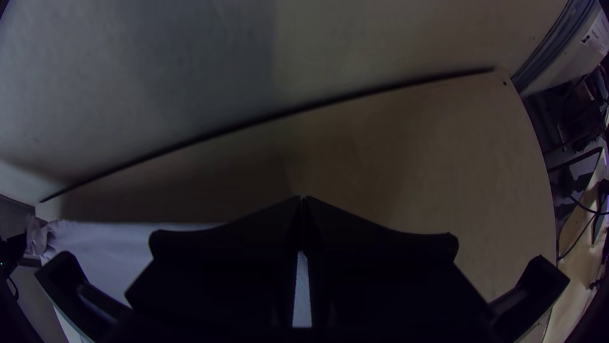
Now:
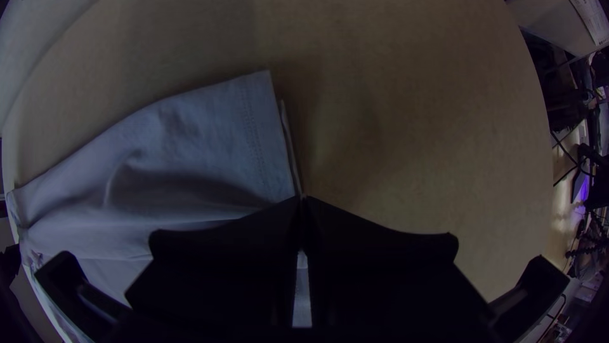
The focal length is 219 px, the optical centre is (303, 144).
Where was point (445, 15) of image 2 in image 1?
[472, 214]
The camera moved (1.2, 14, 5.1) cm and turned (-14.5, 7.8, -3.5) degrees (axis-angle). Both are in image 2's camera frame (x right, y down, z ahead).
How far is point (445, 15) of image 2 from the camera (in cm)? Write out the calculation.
In image 1: (472, 214)
Lens distortion: too large to triangulate
Depth by eye ≈ 13.0 cm
